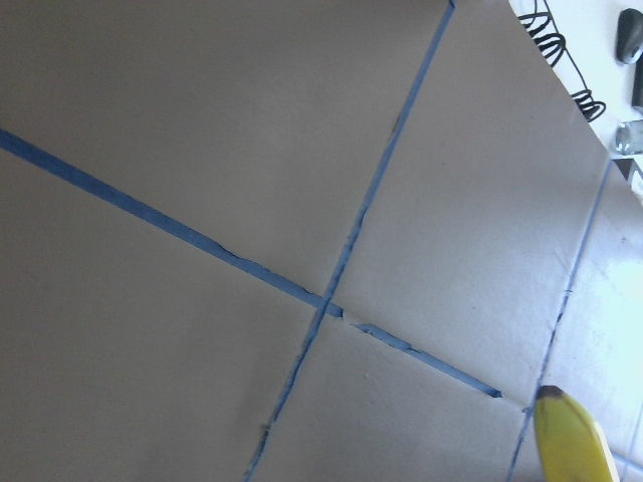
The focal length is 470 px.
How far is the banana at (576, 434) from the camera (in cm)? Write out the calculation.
True size ≈ 3.3 cm
Edges: (536, 443), (601, 429)
Apparent size = sqrt((601 - 536)^2 + (443 - 429)^2) = 66 px
Distance = focal length * true size / apparent size = 470 * 3.3 / 66 = 23.5 cm
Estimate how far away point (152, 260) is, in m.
0.32
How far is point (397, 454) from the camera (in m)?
0.47
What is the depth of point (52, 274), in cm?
28.1
